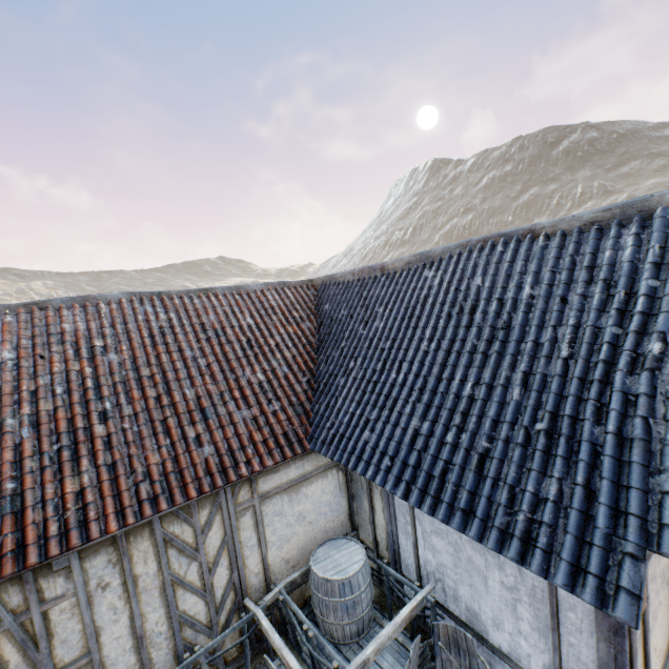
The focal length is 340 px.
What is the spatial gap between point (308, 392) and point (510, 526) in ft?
13.4

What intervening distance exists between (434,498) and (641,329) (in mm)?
2614

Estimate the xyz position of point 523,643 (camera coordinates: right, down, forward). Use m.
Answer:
(2.27, 3.72, 4.05)

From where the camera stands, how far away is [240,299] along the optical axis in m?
7.90

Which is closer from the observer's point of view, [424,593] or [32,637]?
[32,637]

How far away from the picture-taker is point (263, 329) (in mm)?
7351

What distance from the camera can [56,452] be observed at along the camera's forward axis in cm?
450

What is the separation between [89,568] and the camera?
411 cm

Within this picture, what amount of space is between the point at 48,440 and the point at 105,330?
210 centimetres

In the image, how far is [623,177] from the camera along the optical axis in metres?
68.9

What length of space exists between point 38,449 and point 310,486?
398cm

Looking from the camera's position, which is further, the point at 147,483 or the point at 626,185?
the point at 626,185

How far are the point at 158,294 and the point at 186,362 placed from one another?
191 cm

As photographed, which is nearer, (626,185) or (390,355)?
(390,355)

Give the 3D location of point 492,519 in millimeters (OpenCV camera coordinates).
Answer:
(1521, 1777, 3233)

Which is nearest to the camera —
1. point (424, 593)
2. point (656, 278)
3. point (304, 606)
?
point (656, 278)

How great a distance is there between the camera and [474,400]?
4.05 m

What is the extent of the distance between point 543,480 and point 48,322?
749 cm

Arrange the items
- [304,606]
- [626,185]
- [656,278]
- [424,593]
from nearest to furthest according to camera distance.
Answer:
[656,278] → [424,593] → [304,606] → [626,185]

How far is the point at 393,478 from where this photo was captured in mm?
4209

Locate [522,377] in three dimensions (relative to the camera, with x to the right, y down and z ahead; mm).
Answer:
(2078, 475, 3727)

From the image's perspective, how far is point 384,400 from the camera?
5.09m

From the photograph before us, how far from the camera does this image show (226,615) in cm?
509
